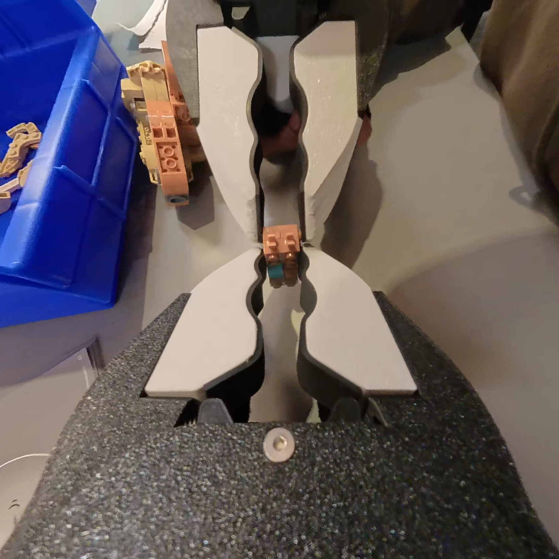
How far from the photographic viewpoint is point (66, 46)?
193 mm

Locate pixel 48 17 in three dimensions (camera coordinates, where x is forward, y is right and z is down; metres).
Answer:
(0.178, -0.165, -0.186)

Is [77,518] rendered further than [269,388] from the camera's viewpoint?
No

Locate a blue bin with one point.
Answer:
(42, 124)

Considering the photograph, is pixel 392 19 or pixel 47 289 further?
pixel 392 19

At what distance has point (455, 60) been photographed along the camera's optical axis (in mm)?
219

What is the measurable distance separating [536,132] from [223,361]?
0.240 meters

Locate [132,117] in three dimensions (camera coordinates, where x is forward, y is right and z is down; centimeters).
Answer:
(21.4, -12.4, -13.6)

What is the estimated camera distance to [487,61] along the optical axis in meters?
0.202

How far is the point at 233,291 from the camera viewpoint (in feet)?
0.312

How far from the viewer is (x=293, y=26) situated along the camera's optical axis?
0.116 m

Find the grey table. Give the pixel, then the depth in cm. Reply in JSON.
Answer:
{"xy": [441, 260], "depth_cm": 16.1}

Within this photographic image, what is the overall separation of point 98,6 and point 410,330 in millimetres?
613

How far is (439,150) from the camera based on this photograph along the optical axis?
190 millimetres

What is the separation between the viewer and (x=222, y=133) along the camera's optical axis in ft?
0.356

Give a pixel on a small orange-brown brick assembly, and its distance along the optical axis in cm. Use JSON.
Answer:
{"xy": [280, 243], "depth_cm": 11.5}

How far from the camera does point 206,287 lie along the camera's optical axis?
0.319ft

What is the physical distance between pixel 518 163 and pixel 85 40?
0.319 meters

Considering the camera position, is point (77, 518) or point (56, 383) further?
point (56, 383)
